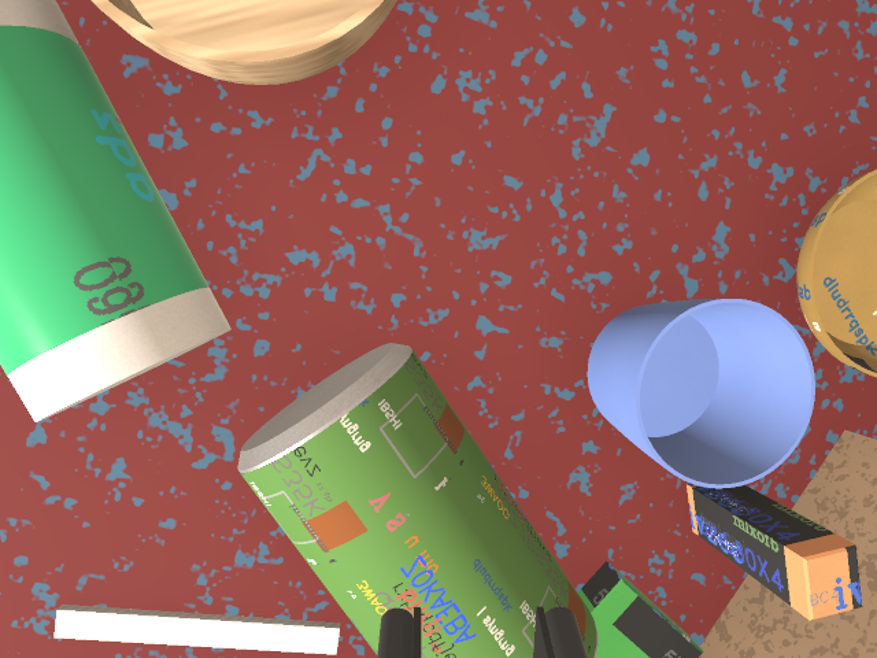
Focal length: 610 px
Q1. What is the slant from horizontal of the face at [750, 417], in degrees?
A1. 86°

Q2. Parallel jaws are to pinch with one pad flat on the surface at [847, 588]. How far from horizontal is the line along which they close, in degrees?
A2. 90°

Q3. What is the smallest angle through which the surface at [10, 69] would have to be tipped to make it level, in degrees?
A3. 38°

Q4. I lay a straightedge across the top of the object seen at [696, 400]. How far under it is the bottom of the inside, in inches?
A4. 2 in

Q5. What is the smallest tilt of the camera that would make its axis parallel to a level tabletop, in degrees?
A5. 81°

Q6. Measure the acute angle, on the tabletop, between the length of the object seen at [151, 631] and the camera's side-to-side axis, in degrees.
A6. 8°

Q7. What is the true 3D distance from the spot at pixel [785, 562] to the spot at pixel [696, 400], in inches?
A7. 3 in

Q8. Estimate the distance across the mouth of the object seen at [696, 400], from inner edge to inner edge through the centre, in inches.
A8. 2 in

